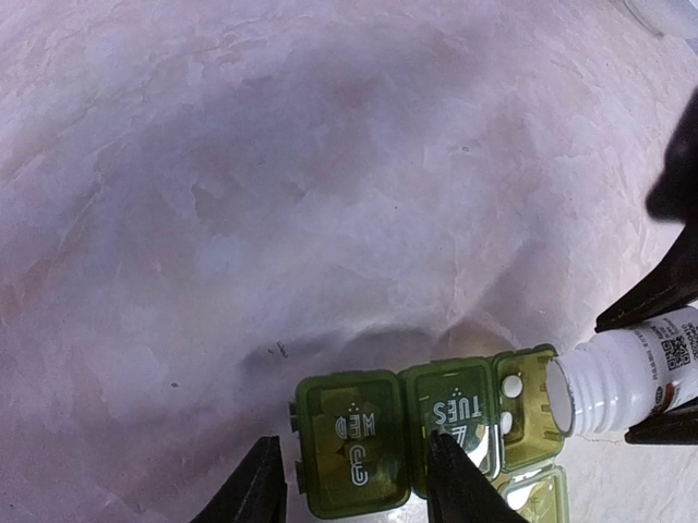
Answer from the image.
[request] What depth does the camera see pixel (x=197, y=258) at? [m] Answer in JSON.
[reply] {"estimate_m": 0.120}
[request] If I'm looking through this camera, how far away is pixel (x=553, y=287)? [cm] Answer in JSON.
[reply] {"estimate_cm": 14.5}
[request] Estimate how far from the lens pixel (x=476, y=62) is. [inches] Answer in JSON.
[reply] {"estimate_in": 6.7}
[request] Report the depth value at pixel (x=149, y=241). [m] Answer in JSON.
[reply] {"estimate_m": 0.118}
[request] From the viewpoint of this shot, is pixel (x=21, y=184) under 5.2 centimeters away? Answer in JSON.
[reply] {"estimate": false}
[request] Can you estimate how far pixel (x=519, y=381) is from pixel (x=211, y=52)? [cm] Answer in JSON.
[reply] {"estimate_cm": 17.3}
